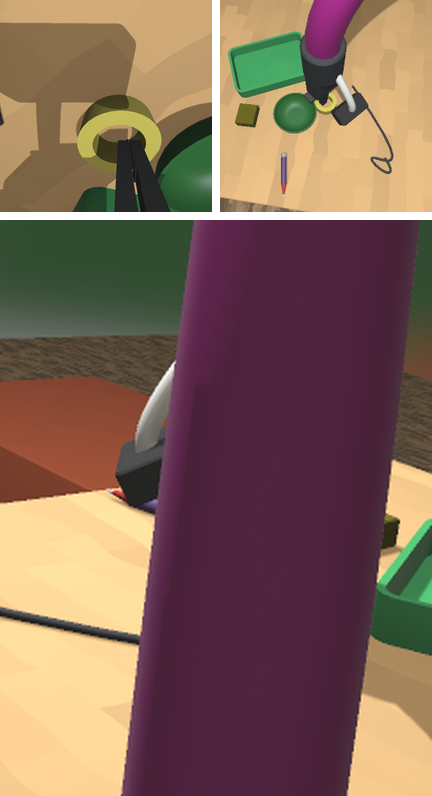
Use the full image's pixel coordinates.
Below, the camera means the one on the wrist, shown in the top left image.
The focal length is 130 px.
Question: From where this photo was taken, how far away is the spot at (71, 132) (cm)? No need to be exact.
Answer: Its depth is about 10 centimetres.

Question: Where along the depth axis is the bowl at (210, 165), counting from the camera (cm)? No need to be exact.
Answer: 11 centimetres.

Question: Depth to the spot at (15, 172), please. (Unit: cm) No need to be exact.
Answer: It's 13 centimetres away.

Question: Of the spot at (44, 206) and the spot at (95, 17), which has the smaller depth?
Answer: The spot at (95, 17), it seems.

Question: I want to know how far the spot at (52, 159) is from the camera. (Unit: cm) No need to be exact.
Answer: About 12 centimetres from the camera.

Question: If I'm looking through this camera, how far away is the spot at (95, 180) (cm)? No need to be exact.
Answer: Maybe 13 centimetres.

Question: What distance separates the bowl at (210, 165) from the spot at (95, 17) (cm)? No need to be exact.
Answer: My estimate is 14 centimetres.

Question: Guess how far the spot at (13, 195) is from the lens. (Unit: cm) No need to be exact.
Answer: The camera is 14 centimetres from the spot at (13, 195).

